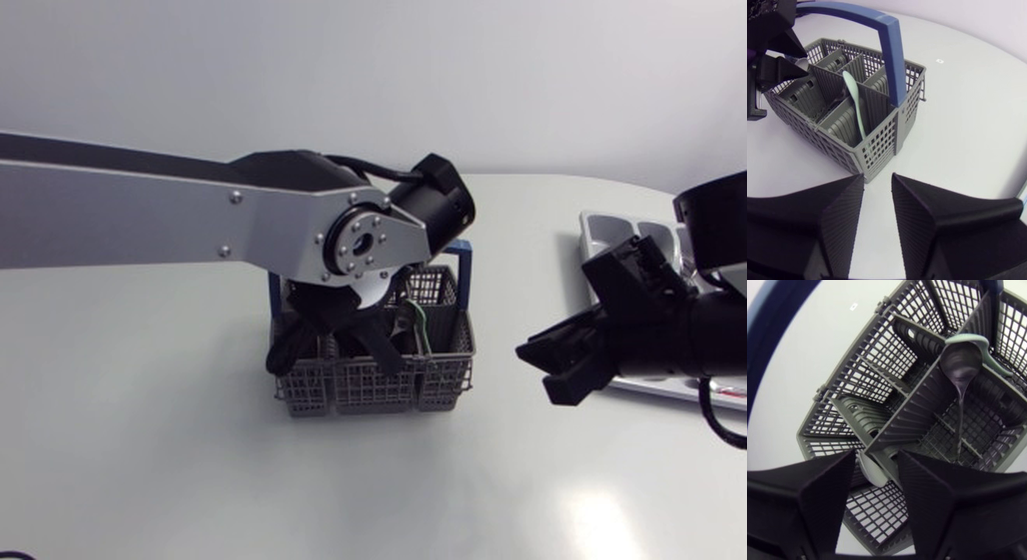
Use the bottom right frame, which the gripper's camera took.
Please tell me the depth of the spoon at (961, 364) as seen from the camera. Measured from the camera, the spoon at (961, 364) is 99 millimeters away.
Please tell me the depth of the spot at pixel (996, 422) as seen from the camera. Measured from the camera, the spot at pixel (996, 422) is 169 millimeters away.
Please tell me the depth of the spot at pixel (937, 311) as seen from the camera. Measured from the camera, the spot at pixel (937, 311) is 166 millimeters away.
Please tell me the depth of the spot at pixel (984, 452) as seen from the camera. Measured from the camera, the spot at pixel (984, 452) is 175 millimeters away.
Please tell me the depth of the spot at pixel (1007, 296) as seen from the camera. Measured from the camera, the spot at pixel (1007, 296) is 81 millimeters away.
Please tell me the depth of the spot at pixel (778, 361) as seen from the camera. Measured from the camera, the spot at pixel (778, 361) is 466 millimeters away.
